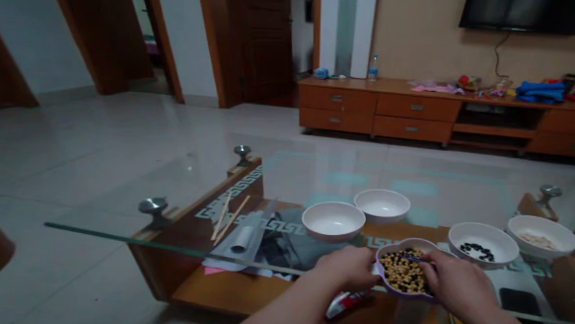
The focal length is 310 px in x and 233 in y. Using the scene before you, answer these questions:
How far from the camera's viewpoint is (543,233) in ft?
1.697

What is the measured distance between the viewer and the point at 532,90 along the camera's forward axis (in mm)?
1503

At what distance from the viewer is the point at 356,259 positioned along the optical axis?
0.429 metres

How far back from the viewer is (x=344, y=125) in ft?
6.332

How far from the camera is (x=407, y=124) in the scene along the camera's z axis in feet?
5.963

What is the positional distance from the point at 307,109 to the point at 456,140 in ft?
3.395

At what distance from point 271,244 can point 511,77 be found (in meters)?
1.893

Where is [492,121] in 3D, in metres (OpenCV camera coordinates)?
(1.250, -0.330, 1.659)

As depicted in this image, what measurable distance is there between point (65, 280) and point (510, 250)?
1.245 metres

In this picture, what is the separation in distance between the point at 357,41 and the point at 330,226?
185.9 cm

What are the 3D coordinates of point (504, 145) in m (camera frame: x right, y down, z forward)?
(1.354, -0.136, 1.680)

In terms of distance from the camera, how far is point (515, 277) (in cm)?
63.6

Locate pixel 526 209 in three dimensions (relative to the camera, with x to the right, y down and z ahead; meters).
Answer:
(0.701, 0.187, 0.777)

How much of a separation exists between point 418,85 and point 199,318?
182.8 centimetres

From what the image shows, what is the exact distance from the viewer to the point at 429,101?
66.07 inches

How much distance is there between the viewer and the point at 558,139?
60.08 inches

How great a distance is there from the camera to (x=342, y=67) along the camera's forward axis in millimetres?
2067
